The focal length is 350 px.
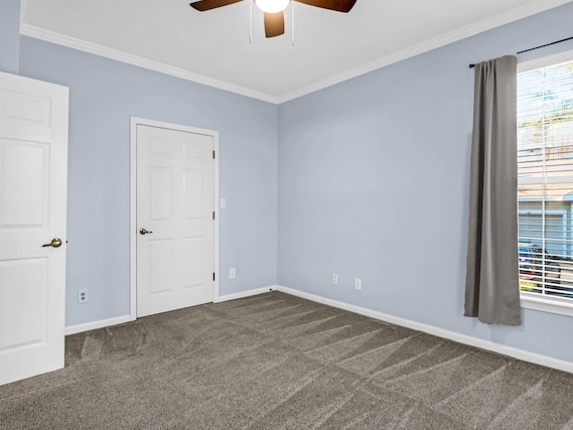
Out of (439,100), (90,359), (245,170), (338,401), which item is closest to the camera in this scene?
(338,401)

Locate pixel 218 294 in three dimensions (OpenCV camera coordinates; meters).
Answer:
(-0.84, 0.97, 4.23)

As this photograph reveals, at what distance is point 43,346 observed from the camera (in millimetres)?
2377

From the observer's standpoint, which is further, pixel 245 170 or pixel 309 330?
pixel 245 170

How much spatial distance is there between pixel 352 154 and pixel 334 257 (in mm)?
1201

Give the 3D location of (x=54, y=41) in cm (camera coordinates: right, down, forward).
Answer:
(-205, -153, 304)

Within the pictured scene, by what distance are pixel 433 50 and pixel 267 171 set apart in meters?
2.40

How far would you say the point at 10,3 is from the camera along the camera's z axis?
2337mm

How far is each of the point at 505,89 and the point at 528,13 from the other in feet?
1.85

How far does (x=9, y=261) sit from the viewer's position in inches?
88.2

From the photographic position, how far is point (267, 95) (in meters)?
4.73

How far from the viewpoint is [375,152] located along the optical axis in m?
3.71

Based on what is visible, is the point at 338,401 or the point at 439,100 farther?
the point at 439,100

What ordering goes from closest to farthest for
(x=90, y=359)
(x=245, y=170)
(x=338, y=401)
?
(x=338, y=401) < (x=90, y=359) < (x=245, y=170)

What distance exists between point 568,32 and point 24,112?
3.79 meters

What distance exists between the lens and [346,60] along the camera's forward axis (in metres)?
3.69

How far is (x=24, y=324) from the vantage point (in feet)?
7.52

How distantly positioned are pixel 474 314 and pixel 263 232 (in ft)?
8.81

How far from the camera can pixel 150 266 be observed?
3.69m

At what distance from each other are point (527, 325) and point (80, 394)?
3.17m

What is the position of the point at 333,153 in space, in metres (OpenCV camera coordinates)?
(0.55, -0.72, 4.13)

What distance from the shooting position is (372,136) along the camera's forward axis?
374cm
